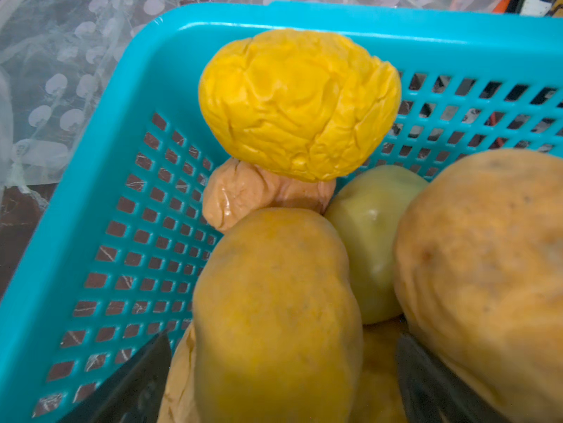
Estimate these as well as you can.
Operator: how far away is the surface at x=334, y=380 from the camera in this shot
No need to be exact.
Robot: The camera is 8 cm from the surface at x=334, y=380.
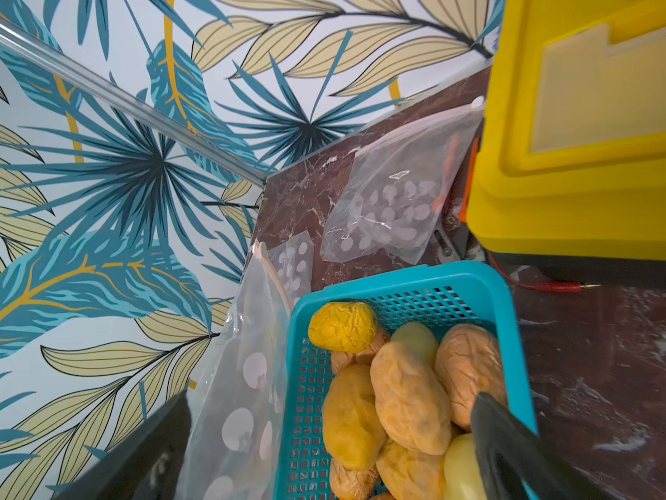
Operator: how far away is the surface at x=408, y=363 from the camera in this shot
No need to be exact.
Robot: The camera is 24 cm from the surface at x=408, y=363.
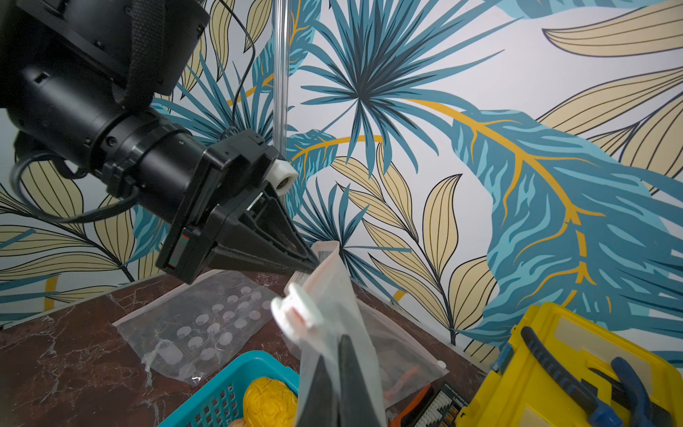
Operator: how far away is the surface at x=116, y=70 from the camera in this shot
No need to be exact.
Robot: The camera is 13 cm from the surface at x=116, y=70.
